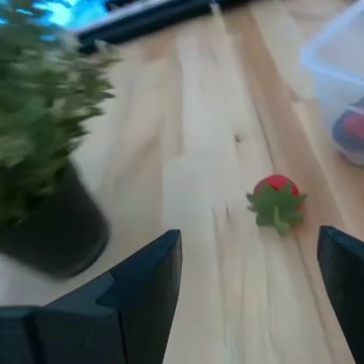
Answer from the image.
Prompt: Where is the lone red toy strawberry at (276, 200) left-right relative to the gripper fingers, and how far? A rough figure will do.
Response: Right by 27 mm.

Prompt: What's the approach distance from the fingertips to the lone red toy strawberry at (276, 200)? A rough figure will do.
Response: 97 mm.

